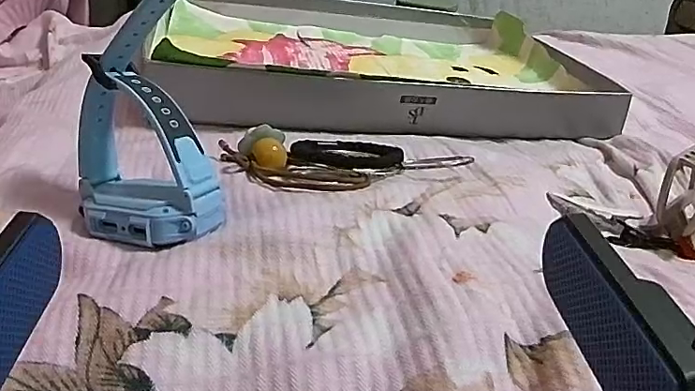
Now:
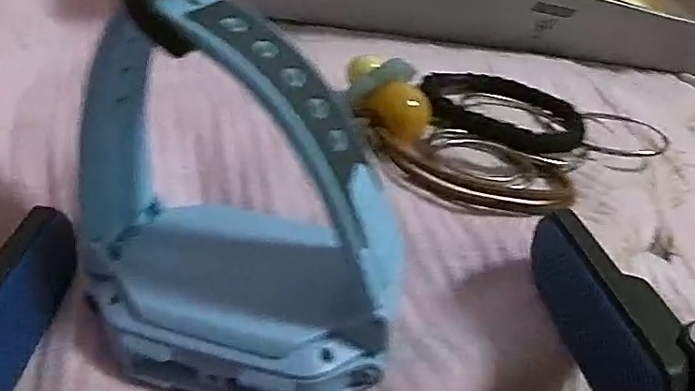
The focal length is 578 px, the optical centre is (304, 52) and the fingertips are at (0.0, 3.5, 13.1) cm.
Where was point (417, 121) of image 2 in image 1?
[279, 157]
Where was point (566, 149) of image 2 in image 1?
[381, 167]
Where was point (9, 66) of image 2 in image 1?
[63, 141]
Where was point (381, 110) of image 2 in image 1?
[255, 153]
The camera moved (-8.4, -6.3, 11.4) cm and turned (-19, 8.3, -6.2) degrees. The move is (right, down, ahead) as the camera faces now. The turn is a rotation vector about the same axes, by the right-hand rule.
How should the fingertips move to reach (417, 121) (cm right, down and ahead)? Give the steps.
Match in image 1: (279, 157)
Lens distortion: small
Corrected for the turn = (279, 157) rotated by (19, -8.3, 6.2) degrees = (193, -44)
Disparity in x = 193 - 417 = -224 px
Pixels from centre = 193 - 304 = -111 px
Depth = (focal length · move right - pixels from centre · move ahead) / disparity = (578 · (-8.4) - (-111) · 11.4) / (-224) = (-4855.2 - (-1265.4)) / (-224) = -3589.8 / (-224) = 16.0 cm
Right of the camera = (x - centre x) · depth / focal length = (417 - 304) · 16.0 / 578 = 3.1 cm
Down from the camera = (y - centre y) · depth / focal length = (121 - 52) · 16.0 / 578 = 1.9 cm
From the fingertips = (right, down, depth) - fingertips = (3.1, 1.9, 16.0) - (0.0, 3.5, 13.1) = (3.1, -1.6, 2.9) cm
Between the fingers? no
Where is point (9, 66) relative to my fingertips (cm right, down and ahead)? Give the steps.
Match in image 1: (63, 141)
Lens distortion: noticeable, but triangulation still works here
Corrected for the turn = (63, 141) rotated by (19, -8.3, 6.2) degrees = (-45, -87)
Disparity in y = -87 - 66 = -153 px
Pixels from centre = -87 - 52 = -139 px
Depth = (focal length · move down - pixels from centre · move ahead) / disparity = (578 · (-6.3) - (-139) · 11.4) / (-153) = (-3641.4 - (-1584.6)) / (-153) = -2056.8 / (-153) = 13.4 cm
Right of the camera ≈ -7.5 cm
Down from the camera ≈ 0.4 cm
From the fingertips = (right, down, depth) - fingertips = (-7.5, 0.4, 13.4) - (0.0, 3.5, 13.1) = (-7.5, -3.1, 0.3) cm
Between the fingers? no
